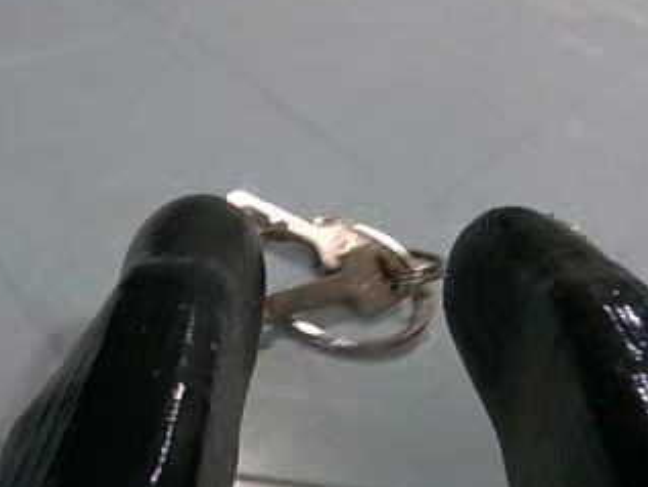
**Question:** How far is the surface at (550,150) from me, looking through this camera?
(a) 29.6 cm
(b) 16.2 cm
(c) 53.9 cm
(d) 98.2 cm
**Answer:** a

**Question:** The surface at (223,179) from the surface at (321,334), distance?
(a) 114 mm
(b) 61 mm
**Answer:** b

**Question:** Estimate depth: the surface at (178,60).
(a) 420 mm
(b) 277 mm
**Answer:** b

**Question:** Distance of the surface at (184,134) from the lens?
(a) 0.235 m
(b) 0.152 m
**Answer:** a

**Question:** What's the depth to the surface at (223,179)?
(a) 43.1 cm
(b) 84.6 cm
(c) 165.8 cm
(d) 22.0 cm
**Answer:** d

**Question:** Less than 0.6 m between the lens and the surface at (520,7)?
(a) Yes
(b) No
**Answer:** a

